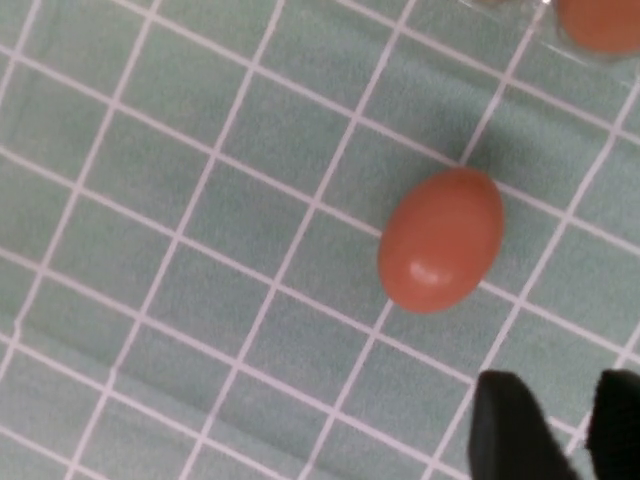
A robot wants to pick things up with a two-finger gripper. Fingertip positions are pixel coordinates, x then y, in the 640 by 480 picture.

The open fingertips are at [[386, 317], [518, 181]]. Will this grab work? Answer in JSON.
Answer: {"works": true}

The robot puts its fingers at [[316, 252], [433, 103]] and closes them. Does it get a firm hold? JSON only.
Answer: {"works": false, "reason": "misses"}

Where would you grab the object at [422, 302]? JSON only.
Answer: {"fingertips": [[368, 195], [502, 276]]}

